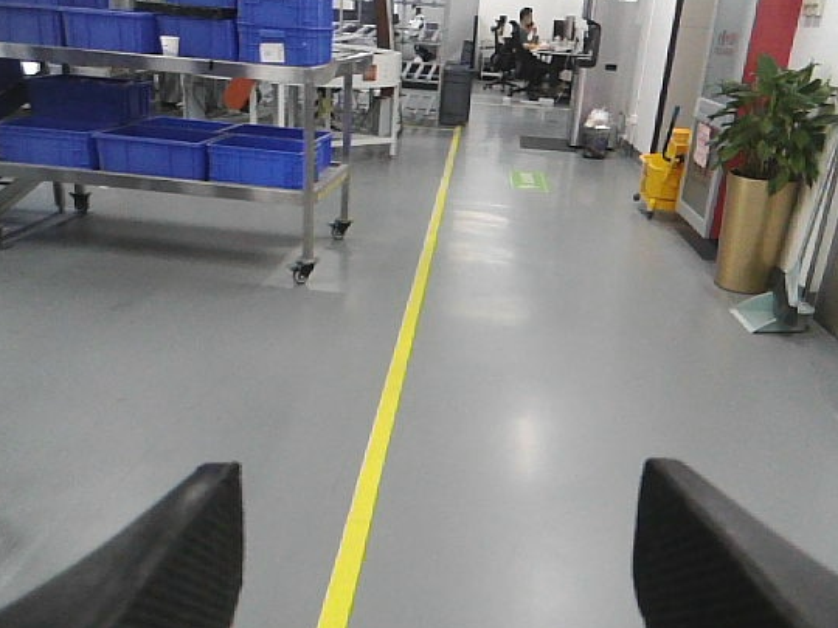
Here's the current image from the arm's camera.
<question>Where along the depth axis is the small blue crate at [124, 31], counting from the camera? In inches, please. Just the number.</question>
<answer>122.9</answer>
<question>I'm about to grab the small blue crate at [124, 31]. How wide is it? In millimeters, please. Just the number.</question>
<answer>155</answer>
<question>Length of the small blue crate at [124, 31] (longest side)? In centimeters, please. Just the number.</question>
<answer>35.7</answer>
